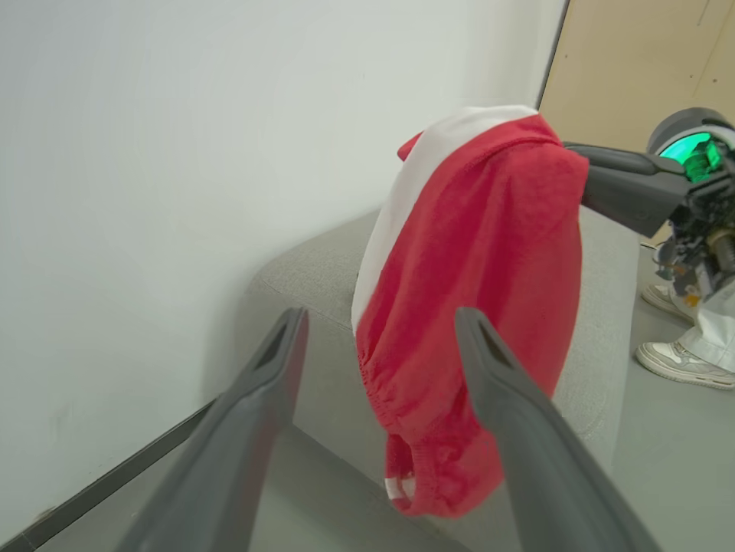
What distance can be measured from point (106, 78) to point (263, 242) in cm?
32.6

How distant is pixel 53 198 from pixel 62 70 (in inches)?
5.13

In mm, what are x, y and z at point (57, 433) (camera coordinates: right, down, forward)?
(-418, 212, 497)

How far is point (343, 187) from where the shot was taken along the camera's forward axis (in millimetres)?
782

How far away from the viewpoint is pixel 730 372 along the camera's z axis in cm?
82.2

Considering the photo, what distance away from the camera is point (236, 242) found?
2.092 ft

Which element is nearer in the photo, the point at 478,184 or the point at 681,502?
the point at 478,184

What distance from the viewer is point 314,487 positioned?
0.56 meters

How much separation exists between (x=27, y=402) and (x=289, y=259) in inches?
14.97

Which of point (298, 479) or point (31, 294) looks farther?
point (298, 479)

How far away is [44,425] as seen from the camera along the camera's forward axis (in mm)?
479

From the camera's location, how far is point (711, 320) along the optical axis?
801 millimetres

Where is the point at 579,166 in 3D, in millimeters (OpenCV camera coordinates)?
(98, -51, 166)

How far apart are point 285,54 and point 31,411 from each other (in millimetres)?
592

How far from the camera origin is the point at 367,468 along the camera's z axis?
467mm

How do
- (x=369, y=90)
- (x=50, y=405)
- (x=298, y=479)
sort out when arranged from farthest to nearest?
(x=369, y=90), (x=298, y=479), (x=50, y=405)

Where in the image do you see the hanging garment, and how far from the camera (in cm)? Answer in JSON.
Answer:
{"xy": [483, 253], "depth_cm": 18.1}

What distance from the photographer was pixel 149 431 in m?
0.63
